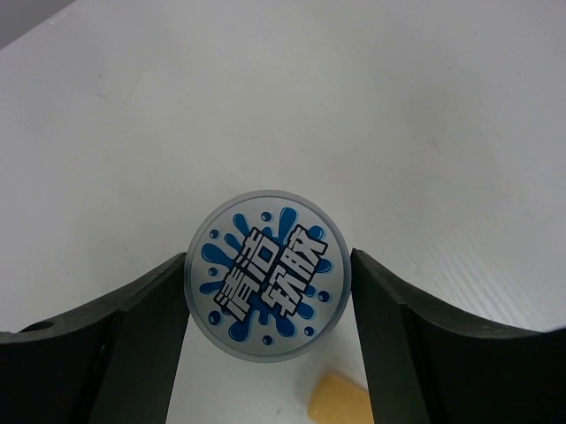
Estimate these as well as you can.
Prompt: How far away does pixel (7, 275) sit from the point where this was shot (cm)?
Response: 22.2 cm.

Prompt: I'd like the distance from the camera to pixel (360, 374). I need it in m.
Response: 0.178 m.

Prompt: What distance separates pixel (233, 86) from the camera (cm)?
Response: 22.6 cm.

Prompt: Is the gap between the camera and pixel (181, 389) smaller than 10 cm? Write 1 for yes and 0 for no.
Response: 0

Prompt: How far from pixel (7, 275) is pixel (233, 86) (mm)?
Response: 189 mm.

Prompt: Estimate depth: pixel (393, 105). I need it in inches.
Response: 8.2 in.

